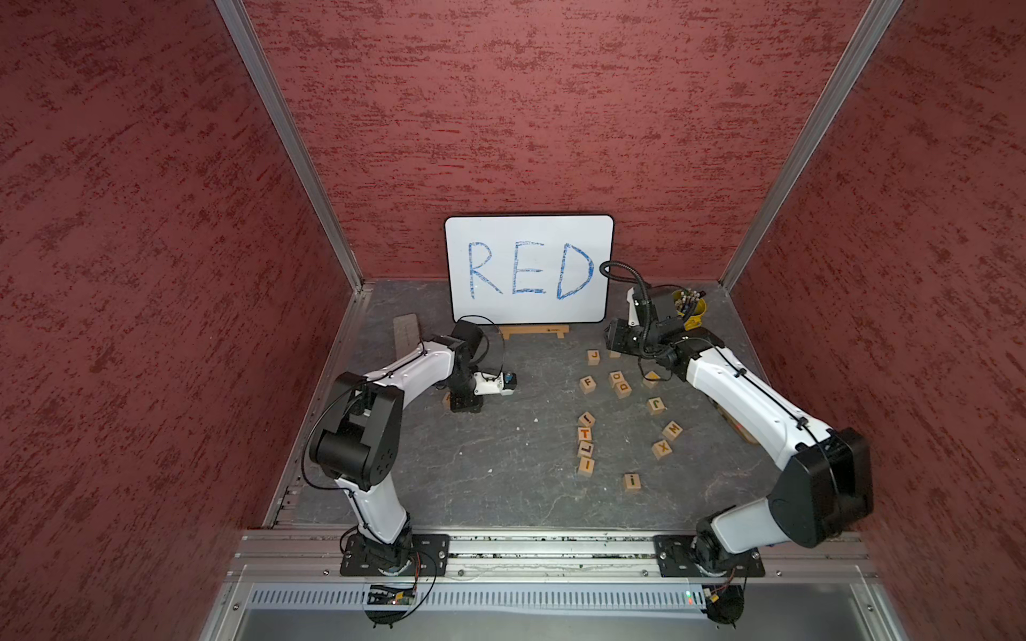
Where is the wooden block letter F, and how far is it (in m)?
(588, 385), 0.967 m
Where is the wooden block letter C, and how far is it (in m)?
(655, 406), 0.932 m
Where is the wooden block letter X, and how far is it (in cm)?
(660, 450), 86.7 cm
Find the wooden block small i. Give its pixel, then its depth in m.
(632, 481), 0.823 m
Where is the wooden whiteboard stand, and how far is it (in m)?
(507, 330), 1.046 m
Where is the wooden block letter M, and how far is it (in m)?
(673, 429), 0.899 m
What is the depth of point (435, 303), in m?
1.177
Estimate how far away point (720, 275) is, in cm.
125.3
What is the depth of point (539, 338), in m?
1.097
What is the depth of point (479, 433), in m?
0.918
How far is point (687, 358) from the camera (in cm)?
57.4
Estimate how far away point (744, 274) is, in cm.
120.2
